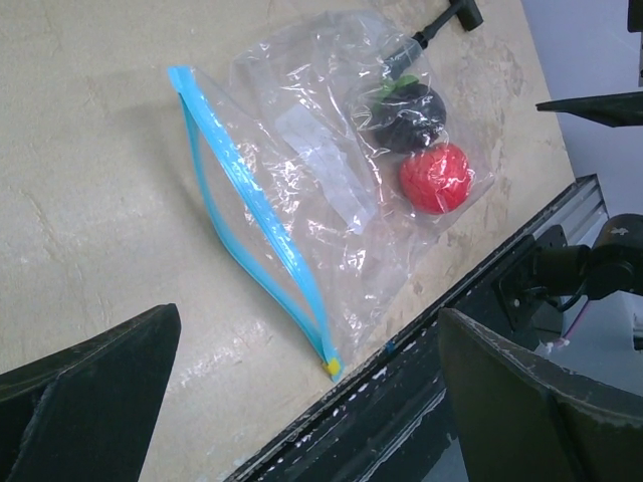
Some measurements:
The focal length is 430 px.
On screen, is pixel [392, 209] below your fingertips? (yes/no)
No

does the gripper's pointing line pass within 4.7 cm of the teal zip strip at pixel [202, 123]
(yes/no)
No

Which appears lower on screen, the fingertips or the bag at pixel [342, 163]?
The fingertips

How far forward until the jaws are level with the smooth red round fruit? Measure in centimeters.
22.7

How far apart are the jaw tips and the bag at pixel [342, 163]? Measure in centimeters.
25.8

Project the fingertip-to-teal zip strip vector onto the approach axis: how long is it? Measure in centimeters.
14.1

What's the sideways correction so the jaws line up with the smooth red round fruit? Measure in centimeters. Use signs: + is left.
-10.6

